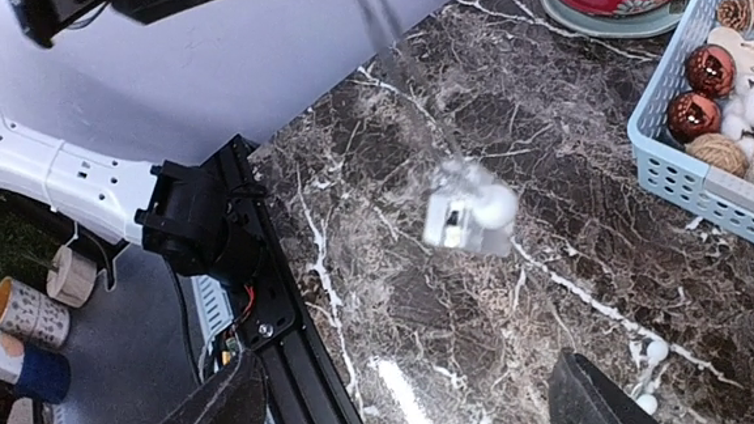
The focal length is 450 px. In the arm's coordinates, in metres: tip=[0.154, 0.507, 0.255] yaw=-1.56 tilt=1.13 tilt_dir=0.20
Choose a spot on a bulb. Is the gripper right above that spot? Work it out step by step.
Bulb: pixel (494, 211)
Spot straight below the gripper: (536, 419)
Gap right in the image ≈ -0.016 m
Gap up in the image ≈ 0.177 m
Image right, in the arm's axes = (cos(yaw), sin(yaw)) = (cos(-1.56), sin(-1.56)) = (0.011, -1.000)
Image up, in the arm's axes = (-sin(yaw), cos(yaw)) = (1.000, 0.011)
Move = gap right × image right + gap up × image up = -0.016 × (0.011, -1.000) + 0.177 × (1.000, 0.011) = (0.177, 0.018) m
Target = tip + move = (0.154, 0.507) + (0.177, 0.018) = (0.331, 0.525) m
Length of the move = √(0.177² + 0.018²) = 0.178 m
Lined up (within 0.02 m)? 0.178 ≥ 0.02, so no
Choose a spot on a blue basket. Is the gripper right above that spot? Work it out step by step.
Blue basket: pixel (660, 162)
Spot straight below the gripper: (536, 419)
Gap right in the image ≈ 0.120 m
Gap up in the image ≈ 0.149 m
Image right, in the arm's axes = (cos(yaw), sin(yaw)) = (cos(-1.56), sin(-1.56)) = (0.011, -1.000)
Image up, in the arm's axes = (-sin(yaw), cos(yaw)) = (1.000, 0.011)
Move = gap right × image right + gap up × image up = 0.120 × (0.011, -1.000) + 0.149 × (1.000, 0.011) = (0.150, -0.118) m
Target = tip + move = (0.154, 0.507) + (0.150, -0.118) = (0.304, 0.389) m
Length of the move = √(0.150² + (-0.118)²) = 0.191 m
Lined up (within 0.02 m)? 0.191 ≥ 0.02, so no
